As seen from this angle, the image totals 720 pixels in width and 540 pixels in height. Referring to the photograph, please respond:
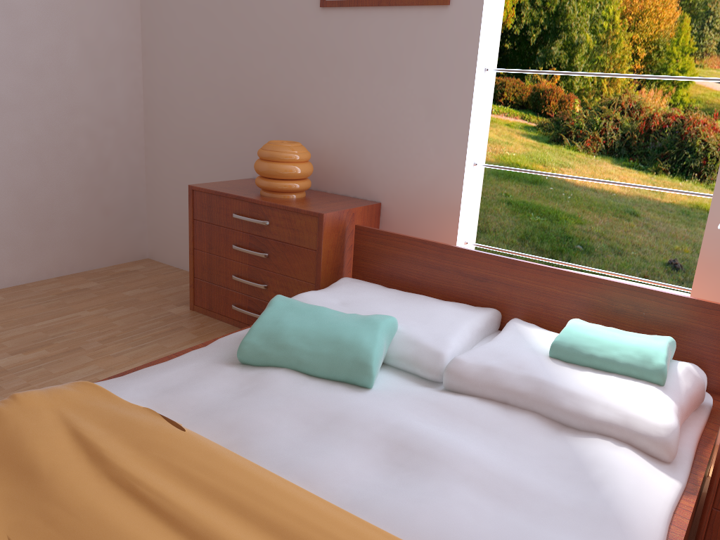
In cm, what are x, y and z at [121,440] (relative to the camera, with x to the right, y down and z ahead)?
(-52, 37, 137)

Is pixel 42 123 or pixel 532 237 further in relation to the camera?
pixel 532 237

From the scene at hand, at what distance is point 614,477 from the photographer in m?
1.37

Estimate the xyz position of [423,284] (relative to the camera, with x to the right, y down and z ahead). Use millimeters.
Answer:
(250, 57, 2450)

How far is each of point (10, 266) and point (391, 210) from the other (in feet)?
6.56

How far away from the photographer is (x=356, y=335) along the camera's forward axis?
1803 mm

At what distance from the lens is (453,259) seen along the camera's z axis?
235cm

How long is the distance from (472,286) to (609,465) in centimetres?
100

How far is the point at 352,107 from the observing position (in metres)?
2.79

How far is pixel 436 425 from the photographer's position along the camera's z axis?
1.58 m

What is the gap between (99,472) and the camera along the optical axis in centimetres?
126

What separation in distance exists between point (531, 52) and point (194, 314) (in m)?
2.84

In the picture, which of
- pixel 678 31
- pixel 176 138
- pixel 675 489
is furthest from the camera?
pixel 678 31

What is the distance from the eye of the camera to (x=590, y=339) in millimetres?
1791

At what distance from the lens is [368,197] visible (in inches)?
111

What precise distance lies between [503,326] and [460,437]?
834 millimetres

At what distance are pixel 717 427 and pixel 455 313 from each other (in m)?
0.83

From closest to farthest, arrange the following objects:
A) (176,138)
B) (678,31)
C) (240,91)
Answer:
1. (240,91)
2. (176,138)
3. (678,31)

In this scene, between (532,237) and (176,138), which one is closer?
(176,138)

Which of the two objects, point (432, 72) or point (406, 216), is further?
point (406, 216)

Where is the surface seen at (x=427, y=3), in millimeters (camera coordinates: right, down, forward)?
(266, -1055, 2472)

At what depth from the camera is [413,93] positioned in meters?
2.60

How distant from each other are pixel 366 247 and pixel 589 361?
1091 millimetres
